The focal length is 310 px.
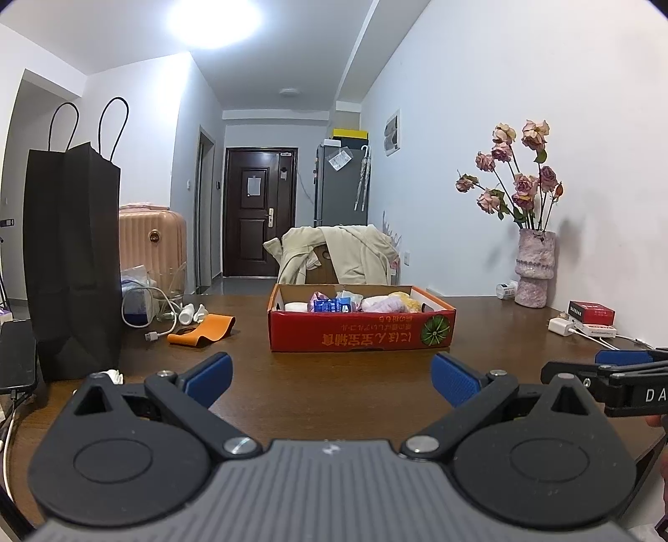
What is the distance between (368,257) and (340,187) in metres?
2.019

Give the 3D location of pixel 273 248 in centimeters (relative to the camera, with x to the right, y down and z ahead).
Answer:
(-27.1, -13.6, 139.6)

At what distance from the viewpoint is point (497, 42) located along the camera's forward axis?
2.954ft

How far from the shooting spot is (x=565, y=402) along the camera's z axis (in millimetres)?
75

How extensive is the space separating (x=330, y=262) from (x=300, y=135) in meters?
3.957

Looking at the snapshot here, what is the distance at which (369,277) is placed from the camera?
1372mm

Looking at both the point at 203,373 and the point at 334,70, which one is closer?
the point at 203,373

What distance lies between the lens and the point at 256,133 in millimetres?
4525

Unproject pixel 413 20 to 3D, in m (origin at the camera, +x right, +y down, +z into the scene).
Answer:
(0.590, -1.916, 1.660)

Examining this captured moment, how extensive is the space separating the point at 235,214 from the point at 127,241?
4.385 metres

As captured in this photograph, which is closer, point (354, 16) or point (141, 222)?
point (141, 222)

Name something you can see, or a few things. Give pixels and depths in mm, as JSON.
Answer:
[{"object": "small red box", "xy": [591, 313], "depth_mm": 554}, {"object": "desk", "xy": [334, 388], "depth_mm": 391}]

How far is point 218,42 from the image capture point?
86.19 inches

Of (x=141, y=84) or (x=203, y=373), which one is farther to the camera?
(x=141, y=84)

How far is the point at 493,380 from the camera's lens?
0.090 meters

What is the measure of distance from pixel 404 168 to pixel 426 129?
1.495 feet

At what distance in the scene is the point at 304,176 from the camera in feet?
15.643

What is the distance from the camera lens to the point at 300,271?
4.418ft
